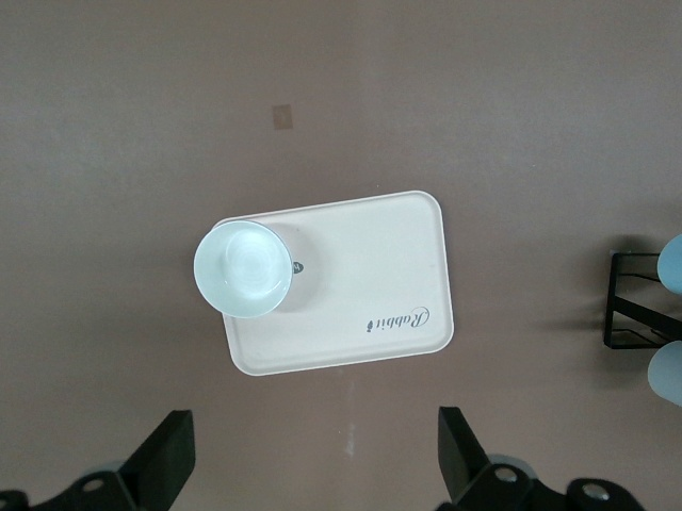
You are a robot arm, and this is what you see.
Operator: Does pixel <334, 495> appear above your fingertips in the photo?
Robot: no
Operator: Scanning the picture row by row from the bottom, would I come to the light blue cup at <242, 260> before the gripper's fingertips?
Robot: no
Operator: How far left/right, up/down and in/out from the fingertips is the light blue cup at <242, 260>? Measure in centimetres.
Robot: 12.2 cm to the left / 2.9 cm up / 37.3 cm forward
